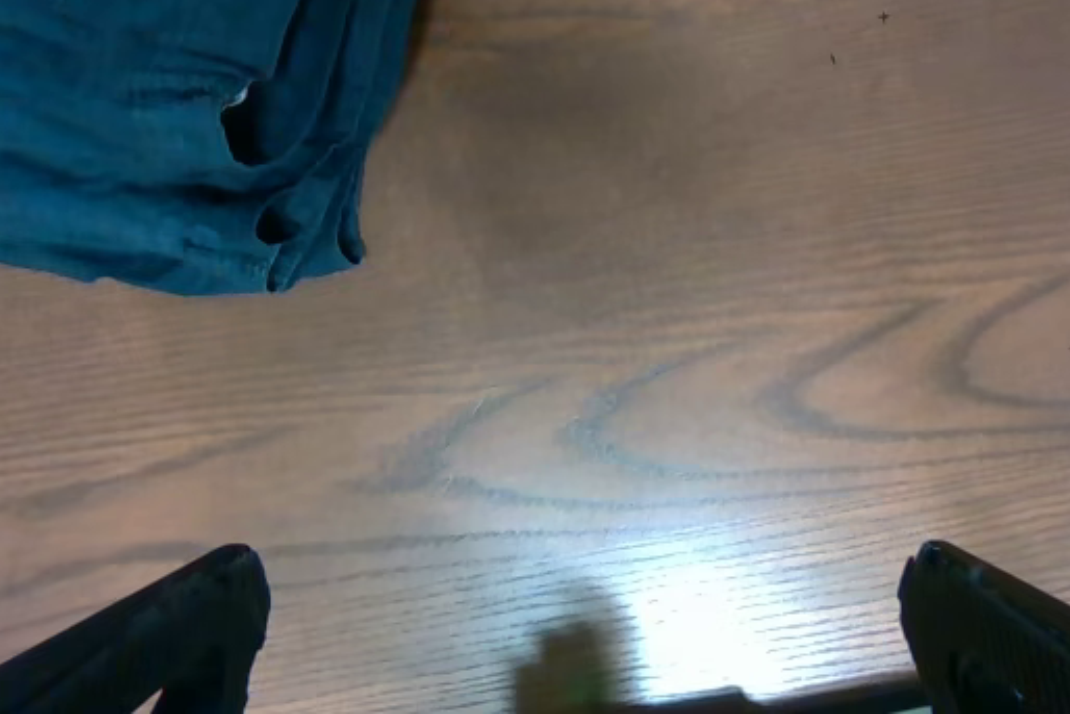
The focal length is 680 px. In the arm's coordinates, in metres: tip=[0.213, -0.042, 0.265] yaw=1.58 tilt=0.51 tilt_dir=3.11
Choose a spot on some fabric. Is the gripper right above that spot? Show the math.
Fabric: at (155, 98)
Where the gripper would land: (572, 429)
Error right in the picture ≈ -0.171 m
Error up in the picture ≈ 0.140 m
Picture right, in the arm's axes = (cos(yaw), sin(yaw)) = (cos(1.58), sin(1.58)) = (-0.009, 1.000)
Picture up, in the arm's axes = (-sin(yaw), cos(yaw)) = (-1.000, -0.009)
Move = error right · picture right + error up · picture up = -0.171 · (-0.009, 1.000) + 0.140 · (-1.000, -0.009) = (-0.138, -0.172) m
Goal = tip + move = (0.213, -0.042) + (-0.138, -0.172) = (0.075, -0.214) m
Distance to move = √((-0.138)² + (-0.172)²) = 0.221 m
Lined up (within 0.02 m)? 0.221 ≥ 0.02, so no
